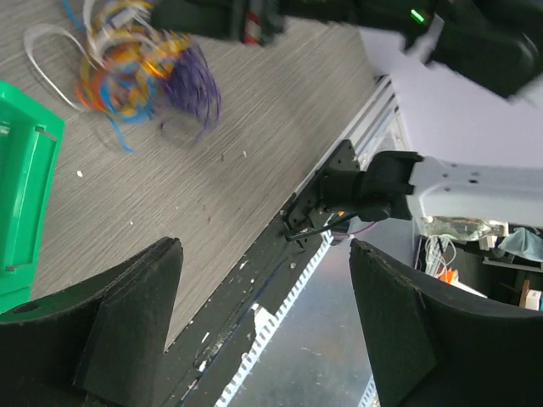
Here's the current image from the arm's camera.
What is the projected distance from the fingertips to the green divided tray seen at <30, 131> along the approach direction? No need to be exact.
9 cm.
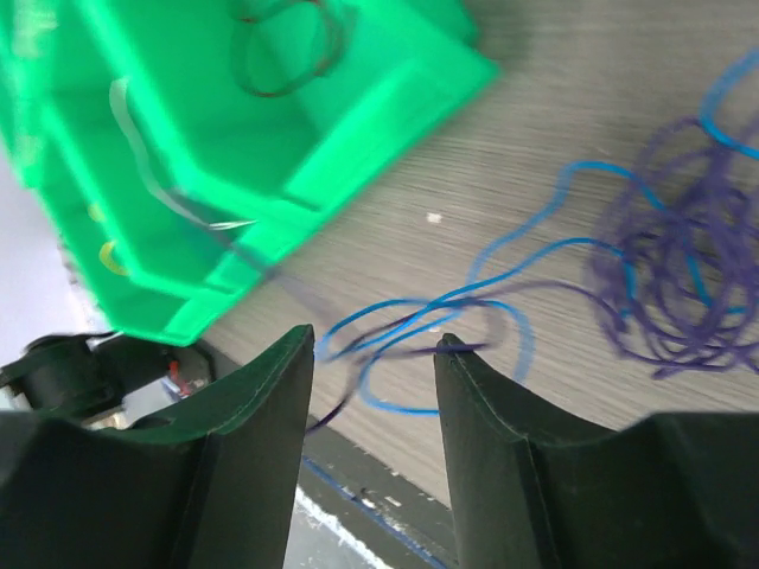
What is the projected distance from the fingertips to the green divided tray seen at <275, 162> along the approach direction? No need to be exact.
10 cm.
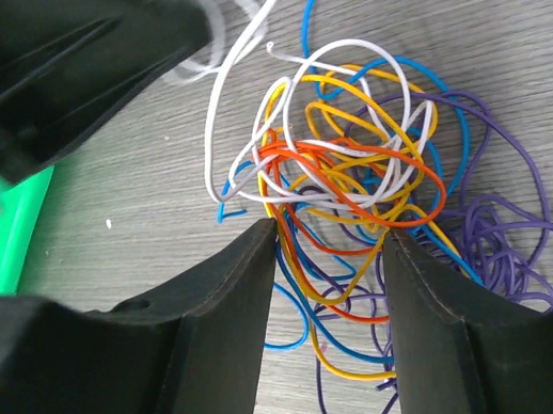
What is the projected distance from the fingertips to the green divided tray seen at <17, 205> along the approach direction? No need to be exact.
5 cm.
